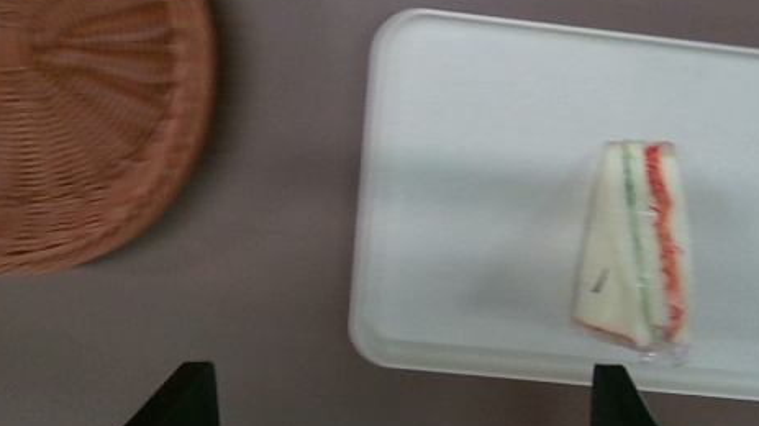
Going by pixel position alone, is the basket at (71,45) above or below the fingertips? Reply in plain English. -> The basket at (71,45) appears above the fingertips in the picture.
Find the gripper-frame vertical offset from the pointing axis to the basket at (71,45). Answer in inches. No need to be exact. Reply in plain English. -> The up/down move of the end effector in its own frame that lines it up with the basket at (71,45) is 4 inches up.
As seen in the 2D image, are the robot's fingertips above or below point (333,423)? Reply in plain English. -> The robot's fingertips appear above point (333,423) in the 2D image.
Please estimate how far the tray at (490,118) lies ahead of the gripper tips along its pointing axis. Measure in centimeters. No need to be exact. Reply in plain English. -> Moving straight along its axis, the tool tip reaches the level of the tray at (490,118) after 29 centimeters.
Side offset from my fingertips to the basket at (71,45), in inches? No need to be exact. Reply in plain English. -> The left/right displacement of the basket at (71,45) relative to the tool tip is 10 inches to the left.
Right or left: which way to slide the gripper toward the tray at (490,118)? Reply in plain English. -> In this image, the tray at (490,118) sits on the gripper's right.
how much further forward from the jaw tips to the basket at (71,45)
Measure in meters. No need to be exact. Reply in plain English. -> Along where the gripper points, the separation between its tips and the basket at (71,45) is 0.28 meters.
